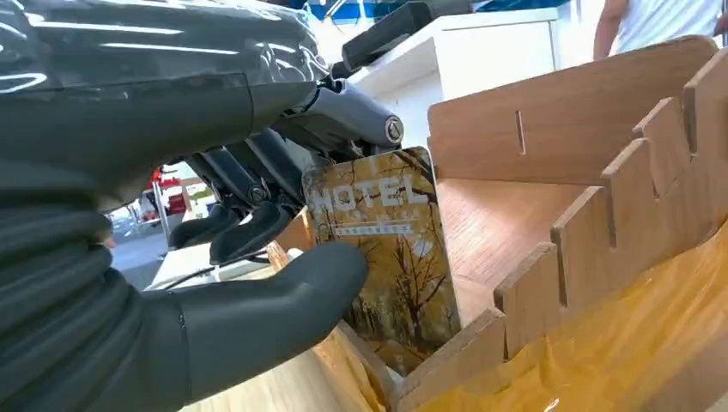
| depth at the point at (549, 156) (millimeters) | 236 |
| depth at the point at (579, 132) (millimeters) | 213 |
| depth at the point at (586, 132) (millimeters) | 209 |
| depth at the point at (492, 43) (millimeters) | 471 |
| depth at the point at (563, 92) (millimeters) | 215 |
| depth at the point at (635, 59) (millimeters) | 178 |
